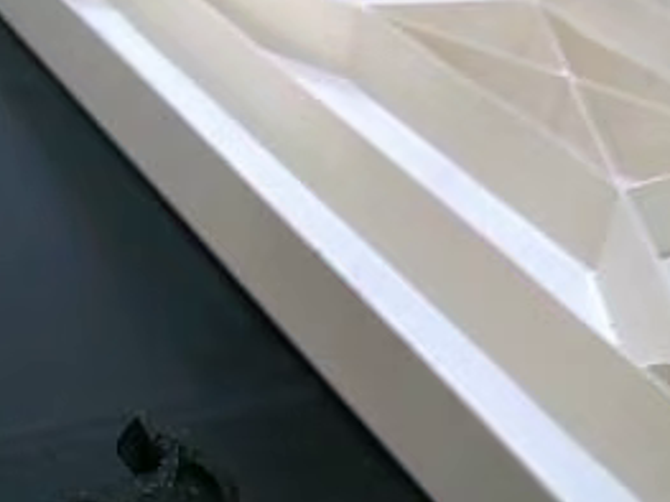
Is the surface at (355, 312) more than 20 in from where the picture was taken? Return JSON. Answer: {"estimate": false}
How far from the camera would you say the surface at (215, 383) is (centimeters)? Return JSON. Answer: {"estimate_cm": 28.0}
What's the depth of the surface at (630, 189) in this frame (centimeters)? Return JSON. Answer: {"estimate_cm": 33.5}
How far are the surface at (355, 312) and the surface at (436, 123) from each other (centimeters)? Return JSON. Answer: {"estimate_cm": 14.6}
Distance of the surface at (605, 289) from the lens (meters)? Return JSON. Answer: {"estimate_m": 0.316}
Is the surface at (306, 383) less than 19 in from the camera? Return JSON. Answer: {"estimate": true}
